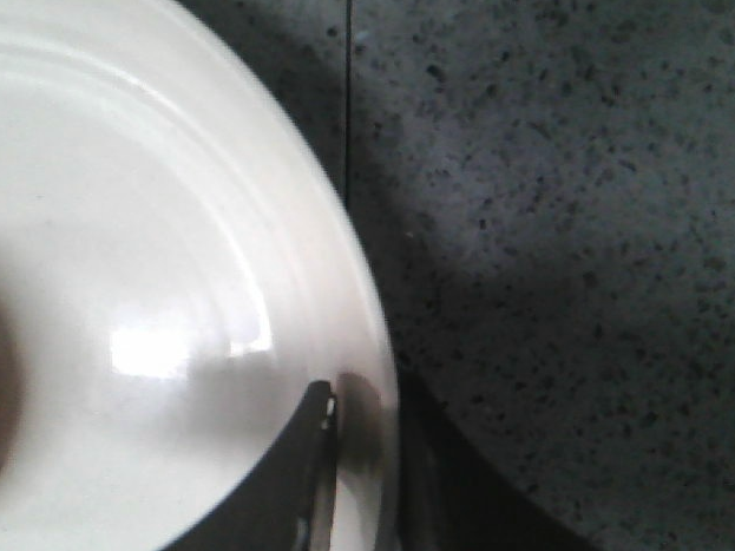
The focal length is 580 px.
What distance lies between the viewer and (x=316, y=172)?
0.102m

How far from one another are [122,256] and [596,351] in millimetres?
106

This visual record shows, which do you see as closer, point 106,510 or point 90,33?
point 90,33

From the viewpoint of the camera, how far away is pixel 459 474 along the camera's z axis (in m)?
0.079

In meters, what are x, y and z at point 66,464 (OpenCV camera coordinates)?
(-0.071, 0.044, 0.138)

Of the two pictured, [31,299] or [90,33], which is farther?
[31,299]

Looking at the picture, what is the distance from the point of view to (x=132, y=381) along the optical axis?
0.134m

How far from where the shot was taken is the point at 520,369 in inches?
5.08

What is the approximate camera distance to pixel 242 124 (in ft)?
0.343

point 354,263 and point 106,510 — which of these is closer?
point 354,263

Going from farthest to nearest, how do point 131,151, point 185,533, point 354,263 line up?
point 131,151 → point 354,263 → point 185,533

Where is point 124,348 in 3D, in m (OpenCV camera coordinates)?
(-0.056, 0.017, 0.133)

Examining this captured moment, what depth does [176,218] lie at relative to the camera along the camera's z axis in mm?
125

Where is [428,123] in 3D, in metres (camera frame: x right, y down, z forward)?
(0.013, -0.033, 0.126)

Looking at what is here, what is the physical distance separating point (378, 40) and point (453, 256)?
0.050 metres

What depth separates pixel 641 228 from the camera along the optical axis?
0.406ft

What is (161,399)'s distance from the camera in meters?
0.133

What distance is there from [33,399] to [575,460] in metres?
0.125

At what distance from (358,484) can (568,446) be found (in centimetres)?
5.0

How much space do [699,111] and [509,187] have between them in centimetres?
4.1

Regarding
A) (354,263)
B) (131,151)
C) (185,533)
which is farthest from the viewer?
(131,151)

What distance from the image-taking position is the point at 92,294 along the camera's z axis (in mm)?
132

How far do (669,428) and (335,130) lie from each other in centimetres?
9.7
